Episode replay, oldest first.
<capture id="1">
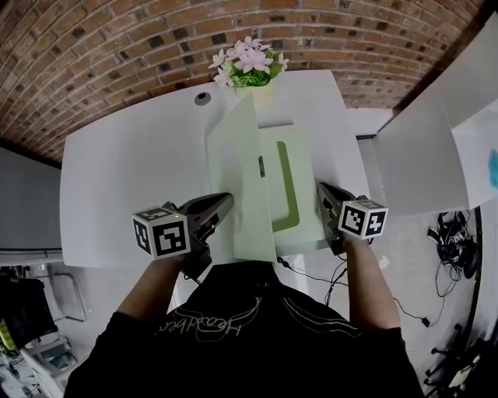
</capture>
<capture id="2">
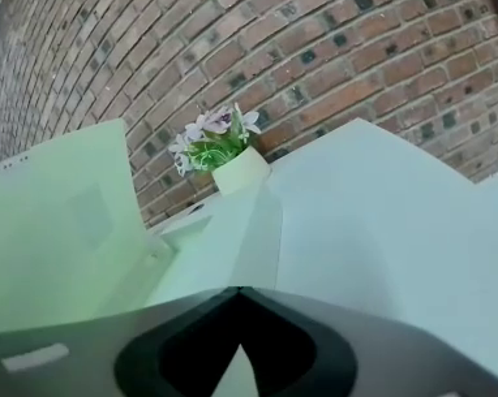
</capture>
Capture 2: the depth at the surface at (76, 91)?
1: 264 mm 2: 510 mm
2
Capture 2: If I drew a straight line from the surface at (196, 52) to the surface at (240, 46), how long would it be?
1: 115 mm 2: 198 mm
1
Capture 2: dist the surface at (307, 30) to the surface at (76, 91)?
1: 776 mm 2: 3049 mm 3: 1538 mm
1
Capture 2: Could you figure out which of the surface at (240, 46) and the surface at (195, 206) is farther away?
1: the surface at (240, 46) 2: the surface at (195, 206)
2
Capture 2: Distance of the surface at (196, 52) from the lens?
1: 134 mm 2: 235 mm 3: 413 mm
3
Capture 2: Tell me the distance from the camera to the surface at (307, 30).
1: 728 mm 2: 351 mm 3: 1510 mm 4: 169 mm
2
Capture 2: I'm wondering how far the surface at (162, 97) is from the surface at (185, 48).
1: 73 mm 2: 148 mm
2
